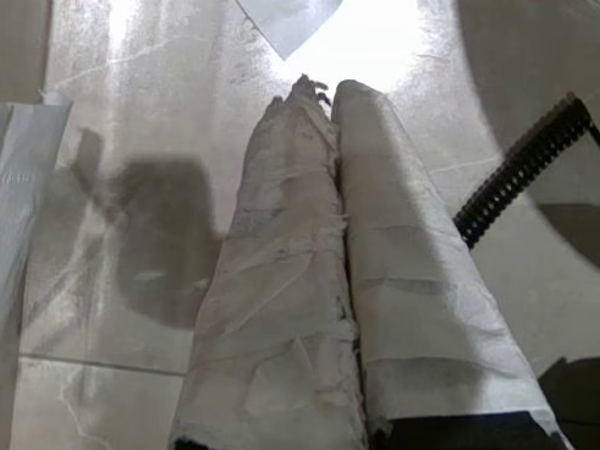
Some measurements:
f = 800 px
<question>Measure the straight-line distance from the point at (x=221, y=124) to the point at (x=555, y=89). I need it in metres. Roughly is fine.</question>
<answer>0.25 metres</answer>
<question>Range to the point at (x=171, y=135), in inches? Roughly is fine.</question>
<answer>23 inches</answer>
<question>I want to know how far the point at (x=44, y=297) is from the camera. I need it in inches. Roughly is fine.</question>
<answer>23 inches</answer>
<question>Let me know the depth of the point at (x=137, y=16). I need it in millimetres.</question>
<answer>568 millimetres</answer>
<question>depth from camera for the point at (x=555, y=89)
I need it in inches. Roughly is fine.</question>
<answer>23 inches</answer>
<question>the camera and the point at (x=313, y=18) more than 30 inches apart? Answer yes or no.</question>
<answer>no</answer>
